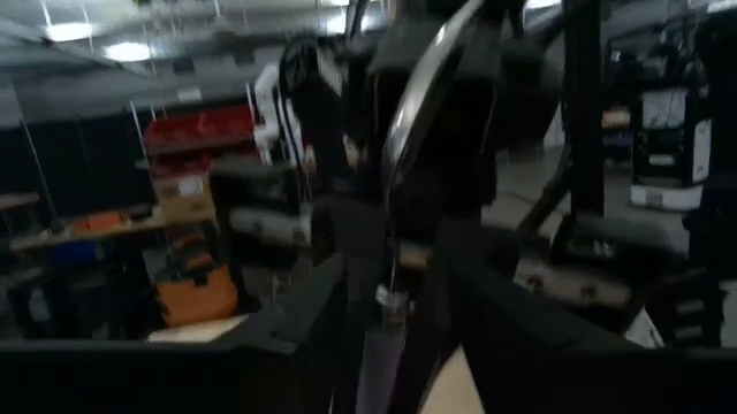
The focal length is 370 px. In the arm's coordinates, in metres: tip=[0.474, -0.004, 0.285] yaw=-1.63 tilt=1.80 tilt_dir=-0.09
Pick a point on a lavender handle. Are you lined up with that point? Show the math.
Lavender handle: pixel (380, 351)
Where the gripper would land if lowered straight down: (416, 352)
Offset right in the picture ≈ -0.011 m
Offset up in the picture ≈ 0.002 m
Picture right, in the arm's axes = (cos(yaw), sin(yaw)) = (cos(-1.63), sin(-1.63)) = (-0.059, -0.998)
Picture up, in the arm's axes = (-sin(yaw), cos(yaw)) = (0.998, -0.059)
Move = offset right × picture right + offset up × picture up = -0.011 × (-0.059, -0.998) + 0.002 × (0.998, -0.059) = (0.003, 0.011) m
Target = tip + move = (0.474, -0.004) + (0.003, 0.011) = (0.477, 0.007) m
Distance to move = √(0.003² + 0.011²) = 0.011 m
Lined up (within 0.02 m)? 0.011 < 0.02, so yes
